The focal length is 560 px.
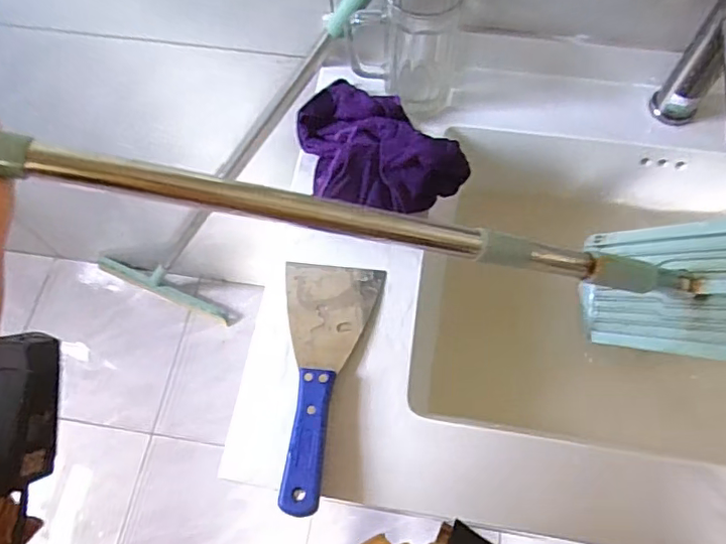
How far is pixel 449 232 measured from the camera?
402 mm

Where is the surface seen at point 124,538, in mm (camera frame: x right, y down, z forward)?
(-512, 573, 1209)

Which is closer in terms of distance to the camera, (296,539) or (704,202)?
(704,202)

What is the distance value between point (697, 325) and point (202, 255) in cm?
118.5

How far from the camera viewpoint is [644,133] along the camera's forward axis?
0.62 m

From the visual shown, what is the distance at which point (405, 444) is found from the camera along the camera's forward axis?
1.601 feet

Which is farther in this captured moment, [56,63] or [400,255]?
[56,63]

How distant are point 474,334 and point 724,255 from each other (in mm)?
319

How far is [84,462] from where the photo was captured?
49.22 inches

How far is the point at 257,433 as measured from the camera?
49.3 cm

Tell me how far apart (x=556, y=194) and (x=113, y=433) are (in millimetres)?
1118

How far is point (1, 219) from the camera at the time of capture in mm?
290

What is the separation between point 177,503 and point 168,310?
456 mm

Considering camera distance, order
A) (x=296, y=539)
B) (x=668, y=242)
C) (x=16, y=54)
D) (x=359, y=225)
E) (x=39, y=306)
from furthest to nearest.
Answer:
(x=39, y=306) > (x=296, y=539) > (x=16, y=54) > (x=668, y=242) > (x=359, y=225)

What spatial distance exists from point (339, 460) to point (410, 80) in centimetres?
39.8

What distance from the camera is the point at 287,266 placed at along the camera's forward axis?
56.3cm

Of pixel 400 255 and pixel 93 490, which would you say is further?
pixel 93 490

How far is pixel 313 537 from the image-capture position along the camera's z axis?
1.20 meters

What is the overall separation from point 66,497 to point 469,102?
1.19 metres

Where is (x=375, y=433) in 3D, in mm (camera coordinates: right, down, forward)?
(11, 140, 487)

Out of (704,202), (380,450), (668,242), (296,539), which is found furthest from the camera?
(296,539)

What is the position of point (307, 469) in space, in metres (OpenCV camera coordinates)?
(-0.045, 0.160, 0.456)

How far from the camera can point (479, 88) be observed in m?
0.65
